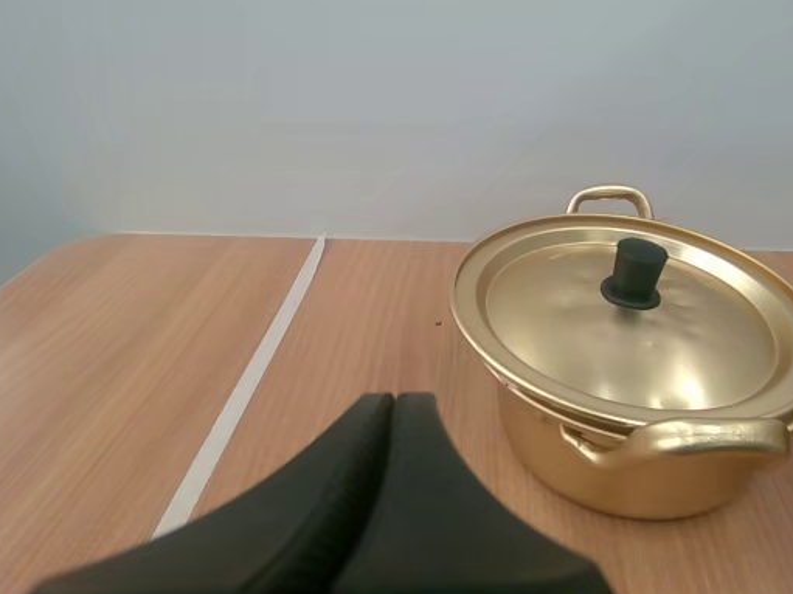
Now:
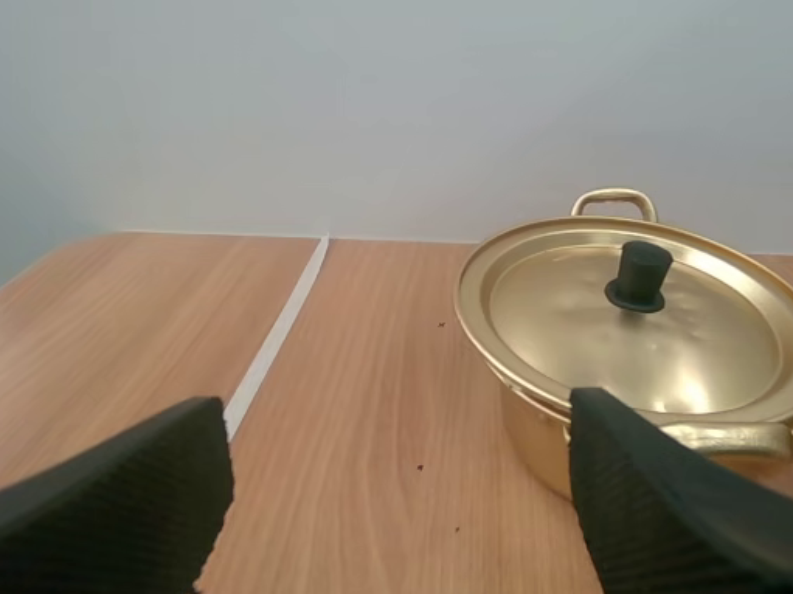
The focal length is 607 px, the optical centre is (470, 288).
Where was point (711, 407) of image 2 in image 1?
[707, 403]
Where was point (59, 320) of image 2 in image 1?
[56, 322]
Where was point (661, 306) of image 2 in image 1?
[657, 303]
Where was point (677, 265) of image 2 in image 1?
[672, 262]
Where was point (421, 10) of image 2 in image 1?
[415, 8]
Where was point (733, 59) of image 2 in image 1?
[728, 56]
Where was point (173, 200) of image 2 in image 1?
[169, 201]
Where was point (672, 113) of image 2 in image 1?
[668, 111]
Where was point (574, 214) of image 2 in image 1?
[570, 212]
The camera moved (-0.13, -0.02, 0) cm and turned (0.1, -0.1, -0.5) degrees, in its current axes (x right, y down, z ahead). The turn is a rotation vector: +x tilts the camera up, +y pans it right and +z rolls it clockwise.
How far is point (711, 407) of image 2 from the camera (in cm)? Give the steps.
Same point in image 1: (707, 403)
Lens distortion: small
Corrected for the turn = (707, 403) rotated by (-0.1, 0.1, 0.5) degrees = (707, 406)
Parallax in x = 707 − 711 = -4 px, too small to triangulate
Depth ≈ 23.0 cm
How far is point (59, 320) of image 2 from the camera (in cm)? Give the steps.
Same point in image 1: (56, 322)
Lens distortion: small
Corrected for the turn = (56, 322) rotated by (-0.1, 0.1, 0.5) degrees = (57, 319)
Parallax in x = 57 − 59 = -2 px, too small to triangulate
Depth ≈ 39.9 cm
